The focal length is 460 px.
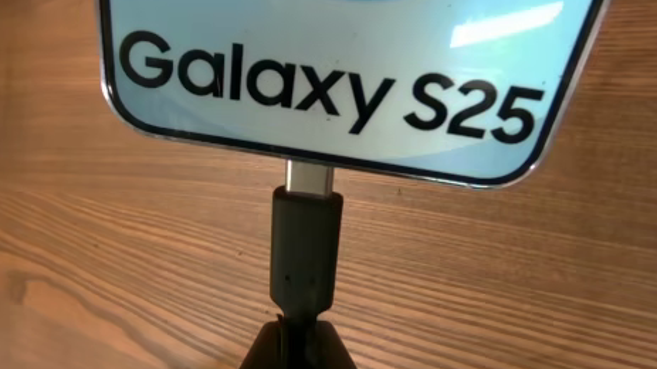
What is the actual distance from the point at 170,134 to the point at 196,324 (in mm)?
382

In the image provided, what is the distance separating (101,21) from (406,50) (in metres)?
0.046

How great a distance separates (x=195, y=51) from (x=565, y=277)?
0.277 meters

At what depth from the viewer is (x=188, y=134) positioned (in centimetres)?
7.5

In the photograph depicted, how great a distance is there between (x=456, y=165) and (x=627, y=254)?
247mm

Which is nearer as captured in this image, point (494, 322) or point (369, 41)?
point (369, 41)

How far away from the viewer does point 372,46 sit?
2.63 inches

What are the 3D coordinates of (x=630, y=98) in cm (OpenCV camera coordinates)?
(16.9, -4.8, 26.7)

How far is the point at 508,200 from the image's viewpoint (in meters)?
0.296

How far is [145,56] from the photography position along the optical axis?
0.228 ft

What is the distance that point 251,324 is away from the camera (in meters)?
0.389

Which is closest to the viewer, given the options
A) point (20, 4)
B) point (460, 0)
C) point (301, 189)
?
point (460, 0)

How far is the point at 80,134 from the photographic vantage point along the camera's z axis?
1.651ft

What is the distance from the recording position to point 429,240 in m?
0.320

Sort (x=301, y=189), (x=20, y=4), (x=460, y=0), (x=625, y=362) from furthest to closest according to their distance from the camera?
1. (x=20, y=4)
2. (x=625, y=362)
3. (x=301, y=189)
4. (x=460, y=0)

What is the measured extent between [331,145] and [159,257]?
0.410 meters

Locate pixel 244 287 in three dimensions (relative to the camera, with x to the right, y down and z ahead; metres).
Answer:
(-0.072, 0.088, 0.393)

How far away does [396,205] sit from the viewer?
330mm

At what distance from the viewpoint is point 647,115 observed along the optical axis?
0.865 ft

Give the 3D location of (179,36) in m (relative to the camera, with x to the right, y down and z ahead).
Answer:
(-0.023, -0.022, 0.068)

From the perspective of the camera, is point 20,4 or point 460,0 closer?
point 460,0

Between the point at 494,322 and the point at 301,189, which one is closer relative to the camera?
the point at 301,189

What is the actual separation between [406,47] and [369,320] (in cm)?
29.8
